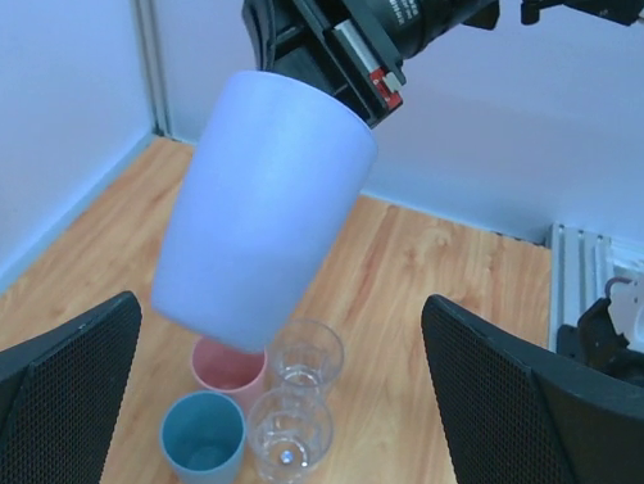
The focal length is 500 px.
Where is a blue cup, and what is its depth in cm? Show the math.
Location: (204, 424)
Endpoints: (161, 442), (243, 442)
Apparent size = 243 - 161 = 82 px
Actual size: about 7.9 cm
Depth = focal length * actual size / apparent size = 500 * 7.9 / 82 = 48.2 cm
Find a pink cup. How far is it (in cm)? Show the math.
Location: (232, 372)
Endpoints: (191, 366), (264, 385)
Apparent size = sqrt((264 - 191)^2 + (385 - 366)^2) = 75 px
Actual size: about 7.7 cm
Depth = focal length * actual size / apparent size = 500 * 7.7 / 75 = 51.3 cm
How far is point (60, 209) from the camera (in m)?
0.772
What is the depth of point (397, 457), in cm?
54.7
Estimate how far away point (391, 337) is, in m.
0.655
